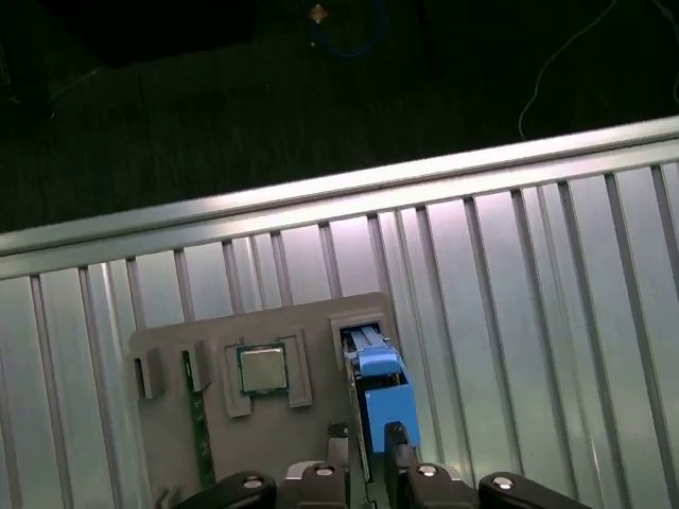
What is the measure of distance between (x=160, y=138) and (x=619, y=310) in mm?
1149

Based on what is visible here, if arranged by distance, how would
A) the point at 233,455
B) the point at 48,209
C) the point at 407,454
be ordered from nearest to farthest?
the point at 407,454 → the point at 233,455 → the point at 48,209

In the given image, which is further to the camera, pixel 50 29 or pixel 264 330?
pixel 50 29

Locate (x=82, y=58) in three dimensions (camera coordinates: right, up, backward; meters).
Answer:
(-0.716, 0.557, -1.153)

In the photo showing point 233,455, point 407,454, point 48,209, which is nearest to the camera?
point 407,454

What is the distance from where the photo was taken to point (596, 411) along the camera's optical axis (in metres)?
0.331

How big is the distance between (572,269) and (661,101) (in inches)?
47.63

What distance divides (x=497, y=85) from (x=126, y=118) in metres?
1.040

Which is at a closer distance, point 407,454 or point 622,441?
point 407,454

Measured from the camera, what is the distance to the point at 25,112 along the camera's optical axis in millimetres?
1151

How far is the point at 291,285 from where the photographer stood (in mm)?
334

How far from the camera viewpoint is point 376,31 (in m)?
1.177

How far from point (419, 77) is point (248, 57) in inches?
18.93

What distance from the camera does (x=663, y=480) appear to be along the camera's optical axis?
330 millimetres

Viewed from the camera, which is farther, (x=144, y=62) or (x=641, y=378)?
(x=144, y=62)

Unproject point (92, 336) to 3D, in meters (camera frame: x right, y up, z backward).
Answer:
(-0.197, -0.062, -0.332)

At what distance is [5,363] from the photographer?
0.330 metres

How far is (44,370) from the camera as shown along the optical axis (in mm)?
330

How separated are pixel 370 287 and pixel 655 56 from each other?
1.372 m

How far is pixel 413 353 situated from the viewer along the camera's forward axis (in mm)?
332

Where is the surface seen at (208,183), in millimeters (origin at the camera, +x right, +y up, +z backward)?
(-359, 206, -1146)

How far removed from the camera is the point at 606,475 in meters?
0.330

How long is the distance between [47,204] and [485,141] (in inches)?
48.42
